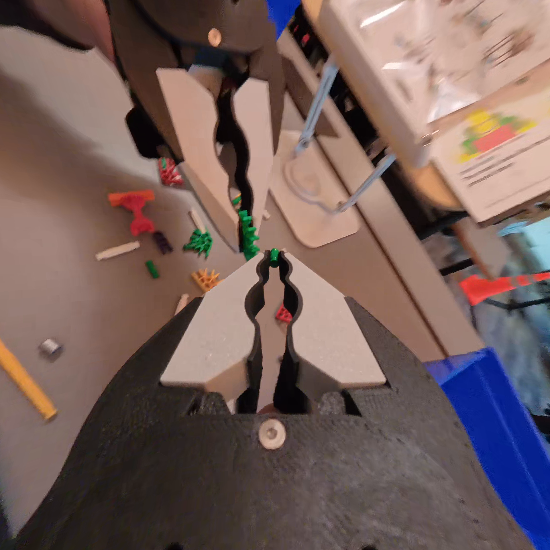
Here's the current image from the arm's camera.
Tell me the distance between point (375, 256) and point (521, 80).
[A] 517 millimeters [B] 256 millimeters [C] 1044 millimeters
B
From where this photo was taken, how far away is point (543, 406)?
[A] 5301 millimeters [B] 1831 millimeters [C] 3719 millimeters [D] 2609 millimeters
D
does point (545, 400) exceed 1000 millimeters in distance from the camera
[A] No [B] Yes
B
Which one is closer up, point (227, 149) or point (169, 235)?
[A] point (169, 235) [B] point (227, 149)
B
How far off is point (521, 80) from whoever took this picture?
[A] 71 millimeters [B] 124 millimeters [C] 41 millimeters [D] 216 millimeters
D
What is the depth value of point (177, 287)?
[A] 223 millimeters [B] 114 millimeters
A
